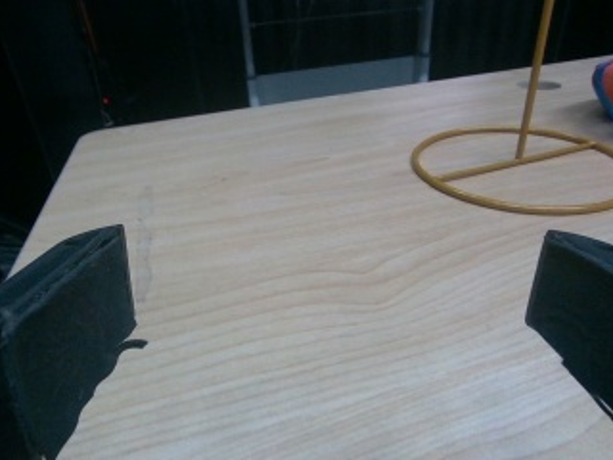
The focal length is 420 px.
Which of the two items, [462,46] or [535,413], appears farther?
[462,46]

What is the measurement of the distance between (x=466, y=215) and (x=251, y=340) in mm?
164

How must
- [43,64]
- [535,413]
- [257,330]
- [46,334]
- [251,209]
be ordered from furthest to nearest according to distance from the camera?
[43,64] > [251,209] > [257,330] > [535,413] > [46,334]

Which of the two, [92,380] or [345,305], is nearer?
[92,380]

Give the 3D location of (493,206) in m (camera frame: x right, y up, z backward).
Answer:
(0.122, 0.016, -0.277)

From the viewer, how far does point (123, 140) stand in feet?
1.478

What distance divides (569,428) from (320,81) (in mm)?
1788

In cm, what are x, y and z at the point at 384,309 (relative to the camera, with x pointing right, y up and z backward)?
(3.7, -3.8, -20.2)

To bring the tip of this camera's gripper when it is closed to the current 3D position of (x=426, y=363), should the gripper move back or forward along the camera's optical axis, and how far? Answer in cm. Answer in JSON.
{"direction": "forward", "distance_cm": 6.0}

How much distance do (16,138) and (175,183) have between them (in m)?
1.189

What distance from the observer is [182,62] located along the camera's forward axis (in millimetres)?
1541

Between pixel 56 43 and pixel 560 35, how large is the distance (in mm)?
1589

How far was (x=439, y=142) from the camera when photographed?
38.5cm

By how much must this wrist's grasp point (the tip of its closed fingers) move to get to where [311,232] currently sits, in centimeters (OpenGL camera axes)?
(-0.3, 0.6, -15.2)

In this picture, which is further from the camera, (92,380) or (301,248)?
(301,248)

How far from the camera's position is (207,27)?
1.527m

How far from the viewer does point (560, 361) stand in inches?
6.74

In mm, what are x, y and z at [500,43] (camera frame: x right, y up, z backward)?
(1094, 1054, -2375)

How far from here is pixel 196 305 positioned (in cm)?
21.3

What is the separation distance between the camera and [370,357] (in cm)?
17.8

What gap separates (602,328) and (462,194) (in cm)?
22.3

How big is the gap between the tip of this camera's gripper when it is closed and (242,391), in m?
0.085

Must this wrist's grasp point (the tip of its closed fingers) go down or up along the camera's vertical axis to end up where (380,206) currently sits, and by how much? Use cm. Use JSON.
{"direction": "up", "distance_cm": 2.4}

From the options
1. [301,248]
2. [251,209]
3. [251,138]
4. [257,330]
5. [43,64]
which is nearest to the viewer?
[257,330]

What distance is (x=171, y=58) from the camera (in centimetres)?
156.6

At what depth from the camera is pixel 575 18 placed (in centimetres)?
137.9

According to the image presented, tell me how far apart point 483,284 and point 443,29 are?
7.763 feet
